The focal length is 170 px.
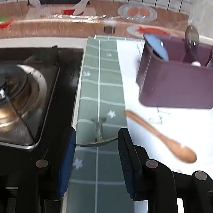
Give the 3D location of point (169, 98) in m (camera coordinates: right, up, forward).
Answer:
(0.113, 0.013, 0.288)

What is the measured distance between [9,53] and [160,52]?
369 millimetres

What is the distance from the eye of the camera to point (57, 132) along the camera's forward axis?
0.25 m

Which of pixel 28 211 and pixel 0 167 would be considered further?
pixel 0 167

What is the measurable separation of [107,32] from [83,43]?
0.08 metres

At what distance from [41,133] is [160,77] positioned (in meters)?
0.20

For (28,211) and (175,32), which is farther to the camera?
(175,32)

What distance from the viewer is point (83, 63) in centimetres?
36.6

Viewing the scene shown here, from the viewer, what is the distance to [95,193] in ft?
0.64

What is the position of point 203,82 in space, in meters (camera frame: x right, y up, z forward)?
(0.172, 0.037, 0.258)

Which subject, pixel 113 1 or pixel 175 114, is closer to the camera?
pixel 175 114

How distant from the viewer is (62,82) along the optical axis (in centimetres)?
32.0

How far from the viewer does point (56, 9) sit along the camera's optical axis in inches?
15.87

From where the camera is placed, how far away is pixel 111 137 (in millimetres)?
256

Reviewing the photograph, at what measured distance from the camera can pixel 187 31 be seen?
261 millimetres

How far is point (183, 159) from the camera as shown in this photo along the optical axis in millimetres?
236

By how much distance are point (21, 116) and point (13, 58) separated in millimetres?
199
